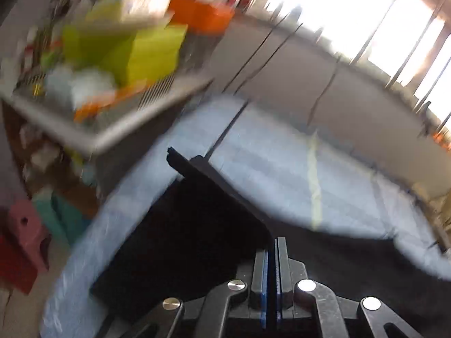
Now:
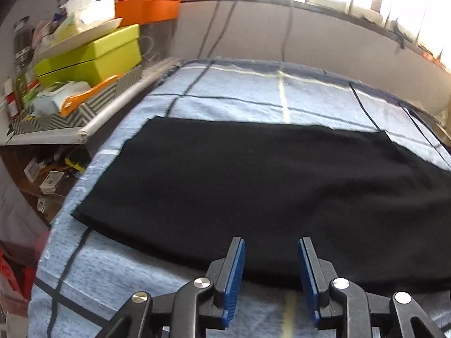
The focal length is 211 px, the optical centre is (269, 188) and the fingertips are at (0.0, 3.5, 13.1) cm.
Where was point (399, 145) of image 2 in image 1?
[401, 254]
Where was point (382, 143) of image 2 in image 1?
[388, 252]
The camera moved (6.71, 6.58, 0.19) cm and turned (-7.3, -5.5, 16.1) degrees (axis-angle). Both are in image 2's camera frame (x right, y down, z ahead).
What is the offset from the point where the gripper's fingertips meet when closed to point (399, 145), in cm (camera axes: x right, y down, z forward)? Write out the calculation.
In image 1: (401, 254)
Lens distortion: too large to triangulate
Depth ≈ 26.9 cm
Right of the camera ≈ 19.4 cm
Down from the camera ≈ -6.5 cm
Offset = (right, down, depth) − fingertips = (19.4, -6.5, 26.9) − (0.0, 3.5, 13.1) = (19.4, -10.0, 13.8) cm
Between the fingers? no
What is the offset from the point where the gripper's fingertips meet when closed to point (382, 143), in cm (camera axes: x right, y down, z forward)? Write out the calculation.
In image 1: (388, 252)
Lens distortion: too large to triangulate
Depth ≈ 26.4 cm
Right of the camera ≈ 15.9 cm
Down from the camera ≈ -6.4 cm
Offset = (right, down, depth) − fingertips = (15.9, -6.4, 26.4) − (0.0, 3.5, 13.1) = (15.9, -9.9, 13.3) cm
Between the fingers? no
